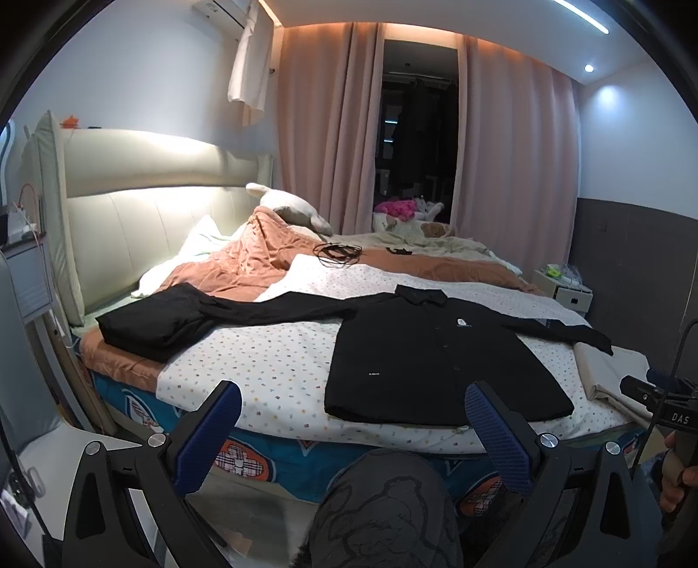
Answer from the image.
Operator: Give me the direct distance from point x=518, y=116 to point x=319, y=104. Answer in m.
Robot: 1.501 meters.
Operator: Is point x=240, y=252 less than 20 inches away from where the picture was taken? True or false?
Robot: False.
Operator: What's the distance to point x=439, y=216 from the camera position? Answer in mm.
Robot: 1913 millimeters.
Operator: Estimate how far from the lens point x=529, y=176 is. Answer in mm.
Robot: 1495 millimeters.
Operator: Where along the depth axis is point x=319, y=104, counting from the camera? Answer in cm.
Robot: 154.8 centimeters.
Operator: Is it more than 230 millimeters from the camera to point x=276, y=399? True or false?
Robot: True.
